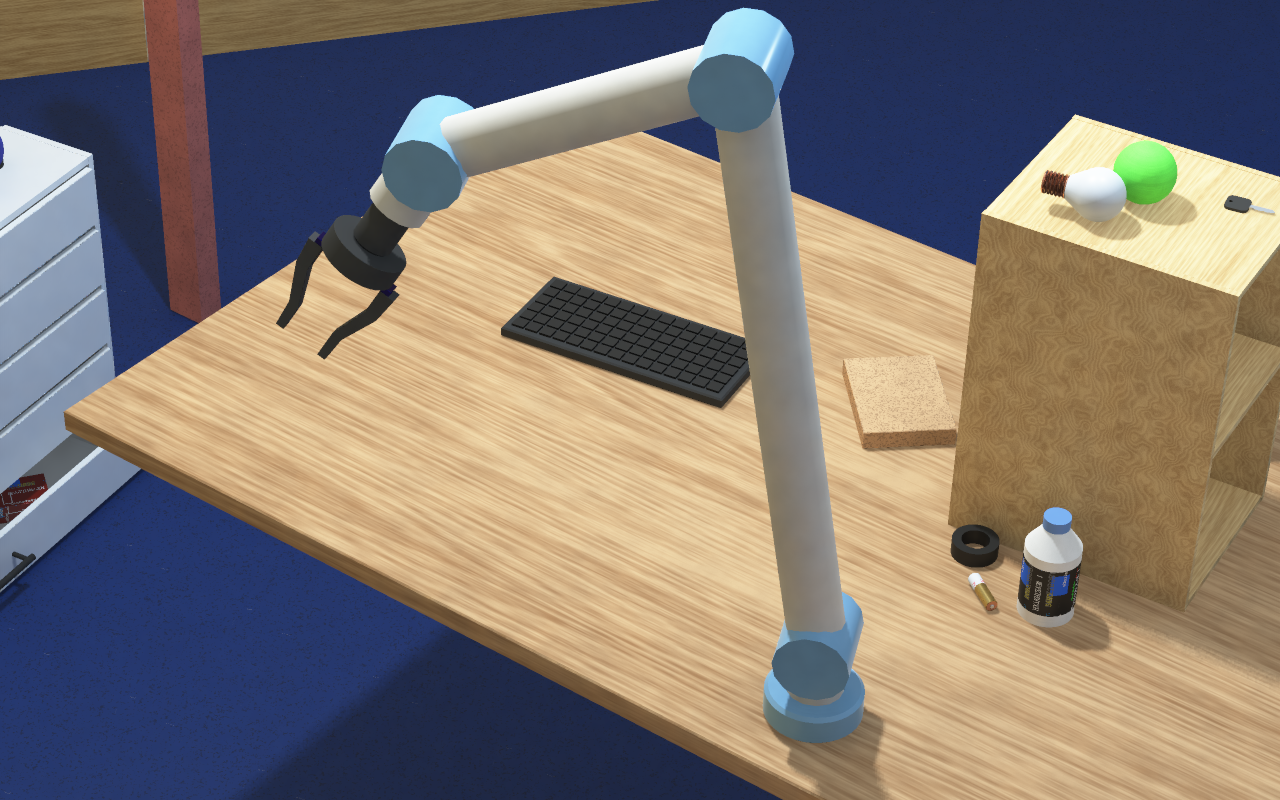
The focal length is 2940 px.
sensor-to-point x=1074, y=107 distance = 5.80 m.
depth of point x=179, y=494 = 4.75 m.
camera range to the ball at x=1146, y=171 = 3.04 m.
